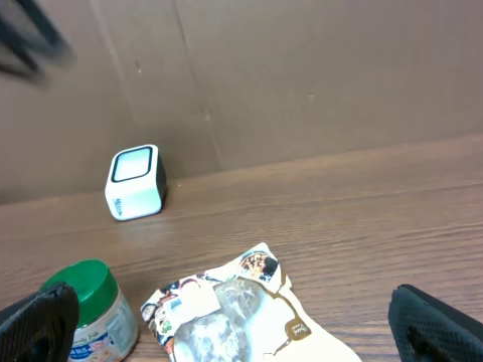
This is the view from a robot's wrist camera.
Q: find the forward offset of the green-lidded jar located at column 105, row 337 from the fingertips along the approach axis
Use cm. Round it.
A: 13 centimeters in the pointing direction.
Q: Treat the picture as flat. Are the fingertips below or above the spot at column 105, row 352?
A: The fingertips appear above the spot at column 105, row 352 in the picture.
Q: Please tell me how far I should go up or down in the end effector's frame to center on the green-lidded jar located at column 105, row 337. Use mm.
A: Go 172 millimeters down.
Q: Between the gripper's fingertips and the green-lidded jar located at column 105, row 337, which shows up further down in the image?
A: In the image, the green-lidded jar located at column 105, row 337 appears further down.
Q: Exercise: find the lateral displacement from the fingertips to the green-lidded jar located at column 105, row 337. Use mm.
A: That's 115 millimeters left.
